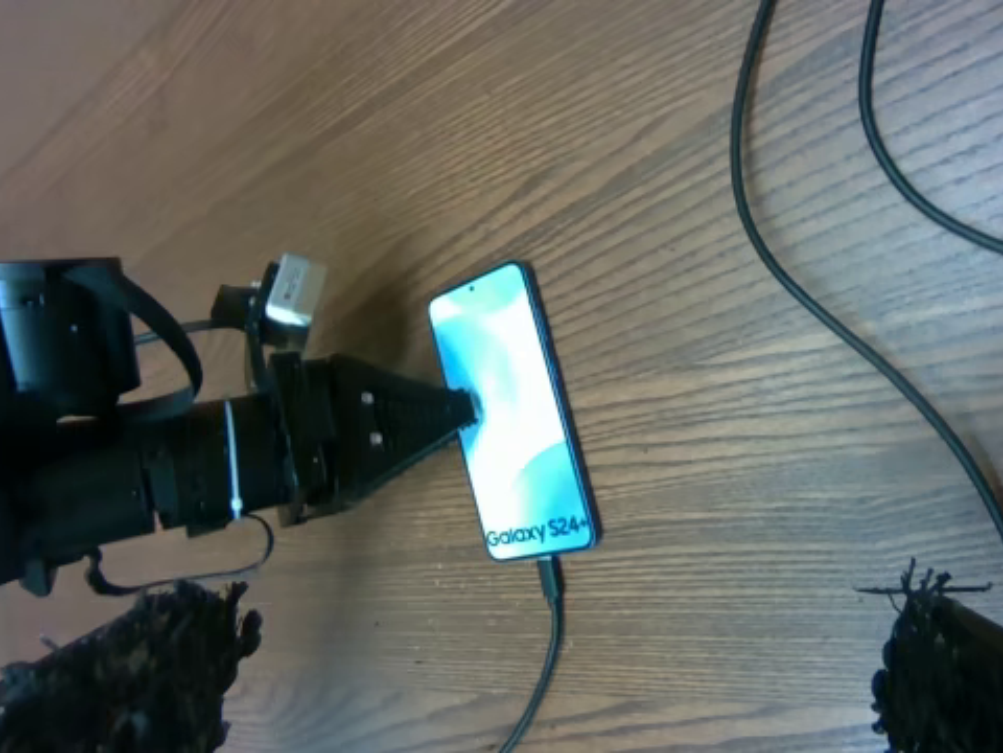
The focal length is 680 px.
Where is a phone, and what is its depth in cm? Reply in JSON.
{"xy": [487, 323], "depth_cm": 37.9}
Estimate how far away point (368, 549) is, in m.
0.46
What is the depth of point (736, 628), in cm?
32.2
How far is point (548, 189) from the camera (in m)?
0.36
